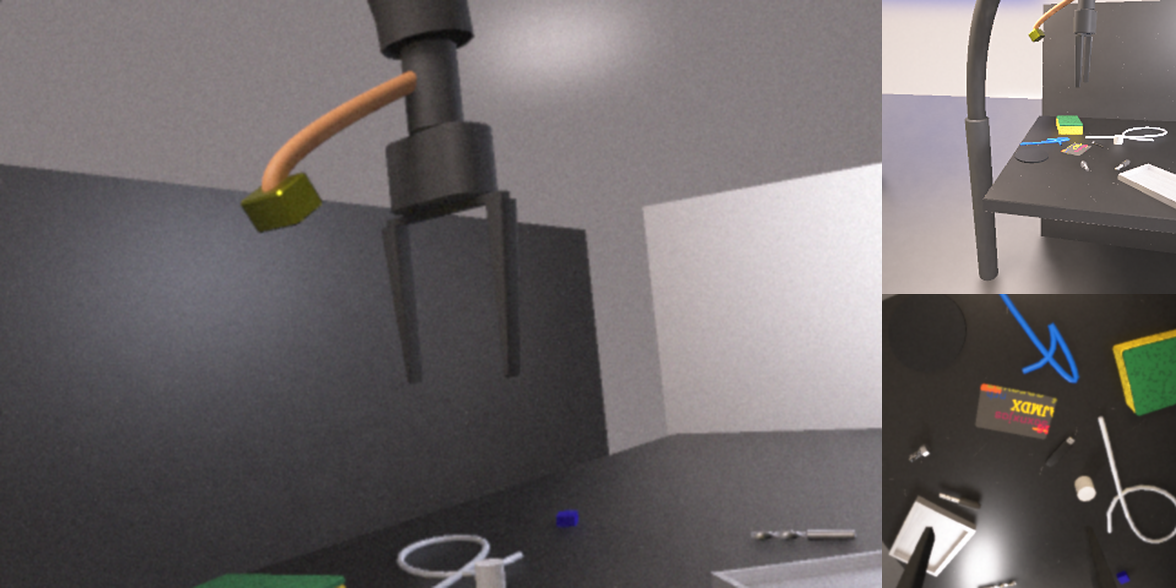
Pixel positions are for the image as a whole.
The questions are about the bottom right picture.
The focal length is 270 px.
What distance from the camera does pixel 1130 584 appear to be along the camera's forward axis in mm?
500

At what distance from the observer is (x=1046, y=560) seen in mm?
440

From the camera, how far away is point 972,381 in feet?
0.948

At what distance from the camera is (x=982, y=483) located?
0.356 meters

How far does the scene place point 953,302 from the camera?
0.797ft

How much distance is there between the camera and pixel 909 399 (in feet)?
0.969

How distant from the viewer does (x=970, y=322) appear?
0.846 ft

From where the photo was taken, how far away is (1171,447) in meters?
0.333
